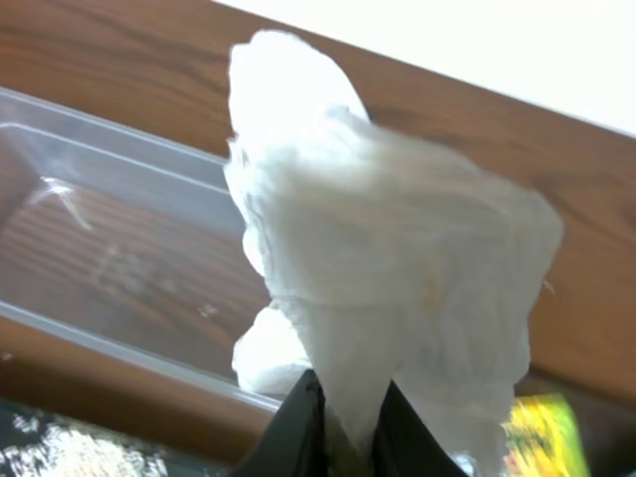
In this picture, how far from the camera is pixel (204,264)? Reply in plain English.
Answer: By my estimate, pixel (204,264) is 14.0 inches from the camera.
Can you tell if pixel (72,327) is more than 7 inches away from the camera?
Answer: yes
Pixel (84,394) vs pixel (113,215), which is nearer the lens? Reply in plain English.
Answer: In this photo, of pixel (84,394) and pixel (113,215), the one closer to the camera is pixel (84,394).
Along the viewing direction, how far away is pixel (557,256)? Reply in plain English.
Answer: Measured from the camera, pixel (557,256) is 14.9 inches away.
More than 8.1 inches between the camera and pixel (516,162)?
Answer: yes
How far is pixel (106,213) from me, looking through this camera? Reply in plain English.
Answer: The photo places pixel (106,213) at a depth of 14.6 inches.
